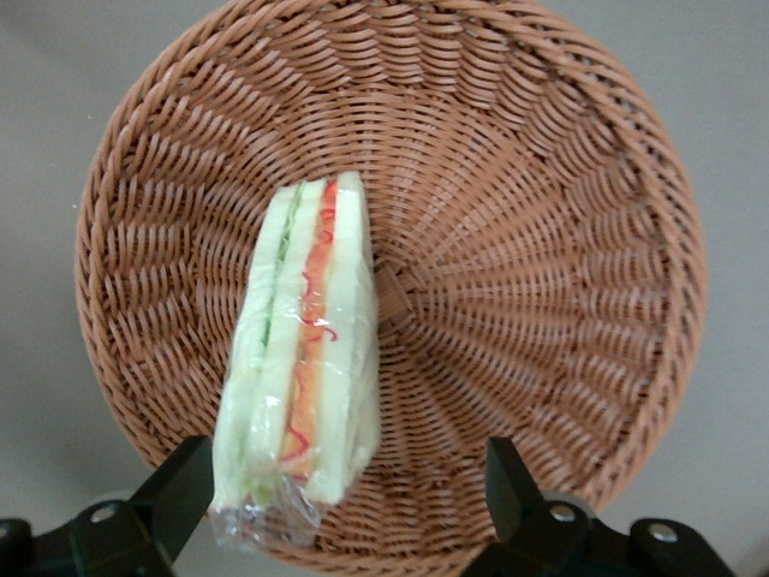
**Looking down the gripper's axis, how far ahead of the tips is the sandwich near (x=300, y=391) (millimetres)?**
Estimated 10 millimetres.

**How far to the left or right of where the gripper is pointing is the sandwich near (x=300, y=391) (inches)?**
Maybe 0.8 inches to the left.

